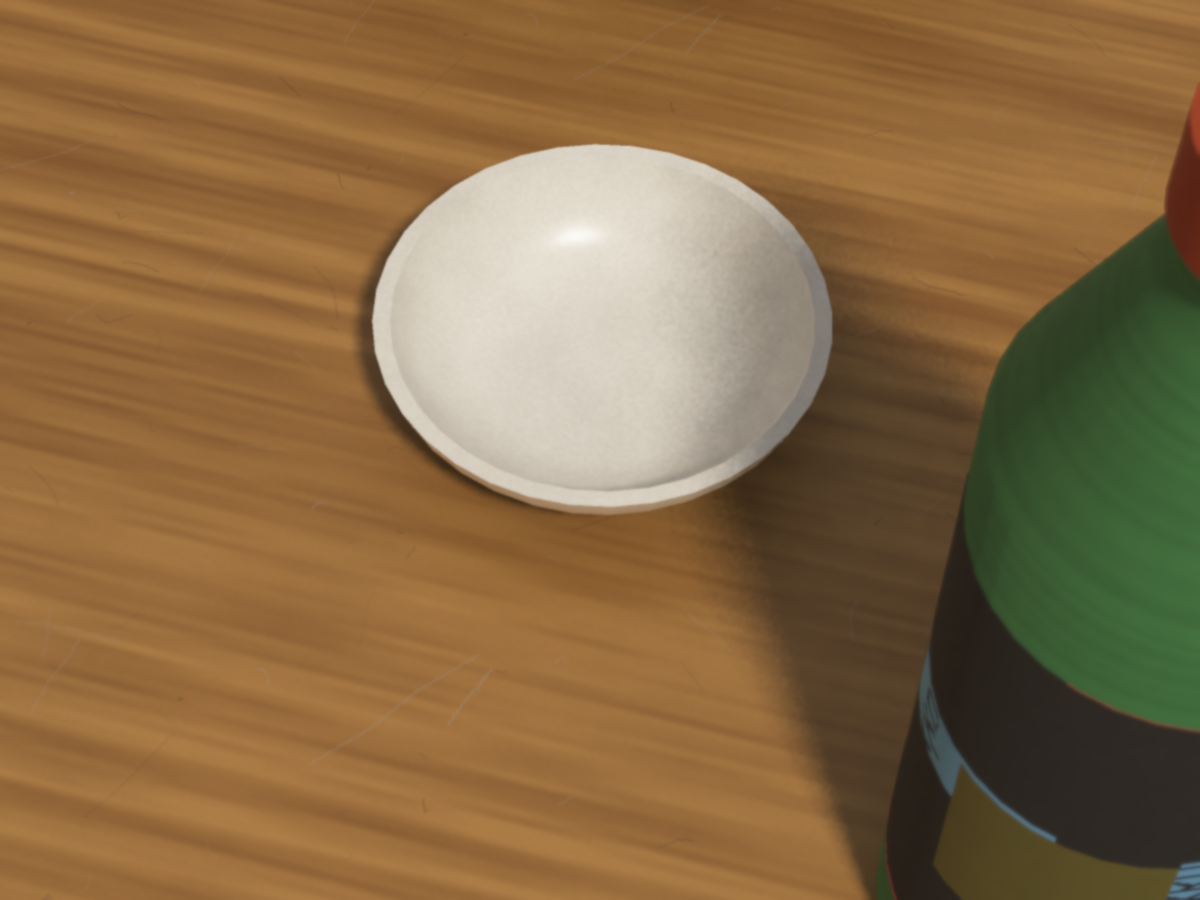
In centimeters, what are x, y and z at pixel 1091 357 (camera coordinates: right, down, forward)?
(5.4, -1.0, 27.2)

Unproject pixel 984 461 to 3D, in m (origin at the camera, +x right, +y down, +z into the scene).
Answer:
(0.045, 0.001, 0.290)

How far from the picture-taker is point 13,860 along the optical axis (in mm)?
392

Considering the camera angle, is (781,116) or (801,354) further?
(781,116)

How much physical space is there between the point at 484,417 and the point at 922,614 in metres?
0.084

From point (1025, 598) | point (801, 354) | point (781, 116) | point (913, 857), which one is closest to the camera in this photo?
point (1025, 598)

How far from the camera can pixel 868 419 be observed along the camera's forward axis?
0.444 metres

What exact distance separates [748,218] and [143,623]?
5.07 inches

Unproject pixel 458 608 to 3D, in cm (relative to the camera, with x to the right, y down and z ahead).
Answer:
(-2.4, 2.7, 42.0)

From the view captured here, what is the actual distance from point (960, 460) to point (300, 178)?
13.7 cm

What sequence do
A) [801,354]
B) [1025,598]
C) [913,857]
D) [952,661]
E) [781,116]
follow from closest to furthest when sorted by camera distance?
[1025,598] → [952,661] → [913,857] → [801,354] → [781,116]

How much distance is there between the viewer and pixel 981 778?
32.2 centimetres

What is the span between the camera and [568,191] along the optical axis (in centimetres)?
45.5

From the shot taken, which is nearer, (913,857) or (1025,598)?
(1025,598)

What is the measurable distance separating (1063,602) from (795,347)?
15.9 cm

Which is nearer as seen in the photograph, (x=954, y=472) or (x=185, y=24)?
(x=954, y=472)

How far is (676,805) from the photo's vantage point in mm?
399

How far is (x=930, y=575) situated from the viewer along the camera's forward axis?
425mm

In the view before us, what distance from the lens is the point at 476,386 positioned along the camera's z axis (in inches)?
17.37

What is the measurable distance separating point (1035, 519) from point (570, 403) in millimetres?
169

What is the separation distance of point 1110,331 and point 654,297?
19.0 centimetres

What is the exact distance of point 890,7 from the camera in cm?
50.3

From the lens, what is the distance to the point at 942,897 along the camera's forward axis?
35.3 centimetres
